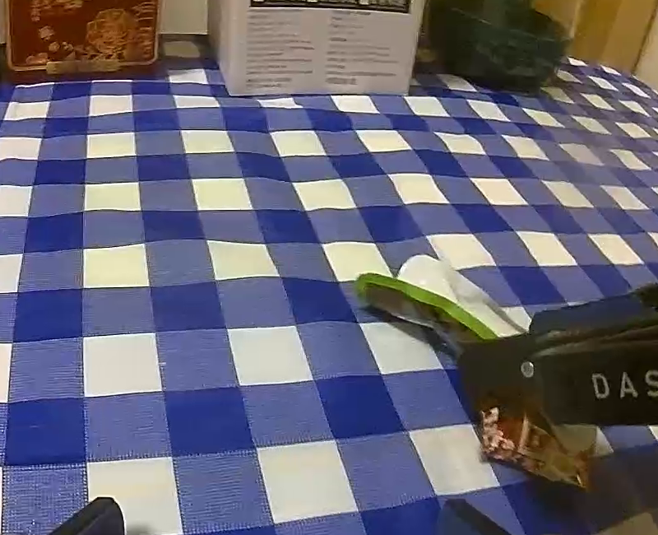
[INFO] the surface at <162, 204>-the surface at <340, 387> closer to camera: surface at <340, 387>
[INFO] depth offset the surface at <458, 39> relative to the surface at <124, 424> (m): 0.292
[INFO] nearest pick (the surface at <285, 42>, the surface at <231, 427>): surface at <231, 427>
[INFO] point-to-point distance the surface at <607, 153>–the small red packet near <533, 444> (m): 0.326
[INFO] the small red packet near <533, 444> z-depth (m): 0.197
